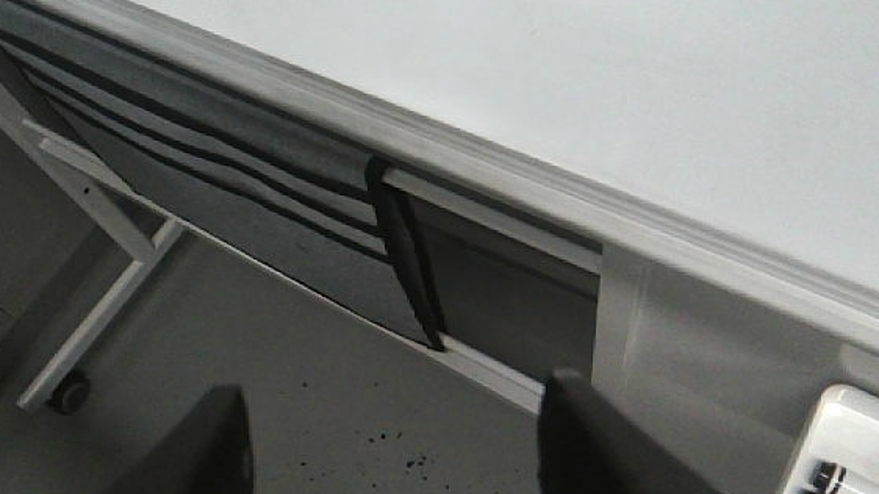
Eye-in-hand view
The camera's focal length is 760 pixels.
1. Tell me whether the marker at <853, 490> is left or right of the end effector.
right
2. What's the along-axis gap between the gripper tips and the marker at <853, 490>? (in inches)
6.9
